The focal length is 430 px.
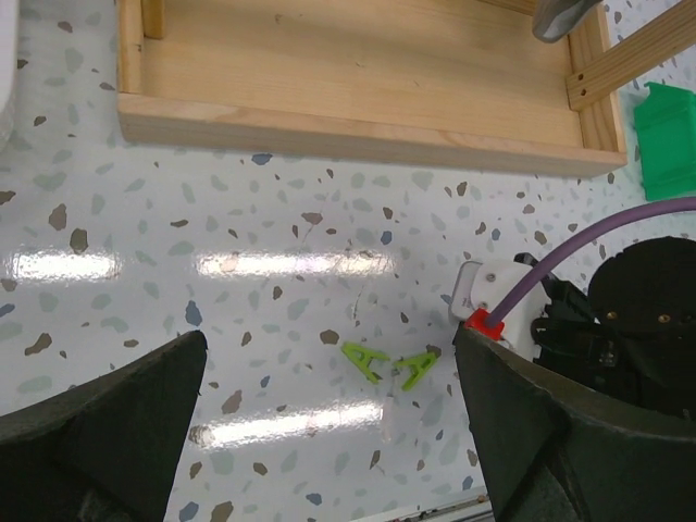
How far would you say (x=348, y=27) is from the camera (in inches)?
17.59

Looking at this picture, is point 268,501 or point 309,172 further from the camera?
point 309,172

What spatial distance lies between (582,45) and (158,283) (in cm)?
60.9

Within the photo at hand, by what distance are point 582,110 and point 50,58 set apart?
601mm

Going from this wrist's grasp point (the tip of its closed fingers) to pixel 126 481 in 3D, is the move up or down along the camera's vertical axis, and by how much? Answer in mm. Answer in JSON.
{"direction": "down", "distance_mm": 24}

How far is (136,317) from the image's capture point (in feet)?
1.106

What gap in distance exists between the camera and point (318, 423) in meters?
0.384

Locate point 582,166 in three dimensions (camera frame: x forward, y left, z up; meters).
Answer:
(0.524, -0.283, 0.122)

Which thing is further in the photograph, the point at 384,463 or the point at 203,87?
the point at 384,463

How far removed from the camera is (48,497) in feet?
0.229

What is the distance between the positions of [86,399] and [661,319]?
0.721 feet

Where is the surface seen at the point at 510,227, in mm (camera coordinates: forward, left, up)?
(507, -187, 44)

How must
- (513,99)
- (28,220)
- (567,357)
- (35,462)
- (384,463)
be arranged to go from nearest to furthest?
(35,462), (567,357), (28,220), (384,463), (513,99)

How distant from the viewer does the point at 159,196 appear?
35.6 centimetres

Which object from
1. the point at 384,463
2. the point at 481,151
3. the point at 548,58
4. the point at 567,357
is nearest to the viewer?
the point at 567,357

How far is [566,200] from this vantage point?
553 mm

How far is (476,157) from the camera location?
461 millimetres

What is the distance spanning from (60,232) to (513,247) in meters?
0.455

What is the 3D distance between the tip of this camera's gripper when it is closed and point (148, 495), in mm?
70

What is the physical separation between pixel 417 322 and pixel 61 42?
0.399 metres

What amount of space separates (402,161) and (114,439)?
404mm

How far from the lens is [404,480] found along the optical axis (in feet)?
1.341

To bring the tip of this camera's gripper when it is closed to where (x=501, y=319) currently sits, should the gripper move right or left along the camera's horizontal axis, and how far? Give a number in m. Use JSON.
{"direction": "right", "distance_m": 0.094}

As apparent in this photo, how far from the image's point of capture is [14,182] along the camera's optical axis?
317 mm

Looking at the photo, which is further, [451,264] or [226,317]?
[451,264]

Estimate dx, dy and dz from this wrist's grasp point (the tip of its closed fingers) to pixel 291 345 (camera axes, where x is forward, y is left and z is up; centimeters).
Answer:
(23.5, 4.9, -4.9)

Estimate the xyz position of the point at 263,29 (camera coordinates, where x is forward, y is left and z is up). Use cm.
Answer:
(40.8, 8.9, 22.8)
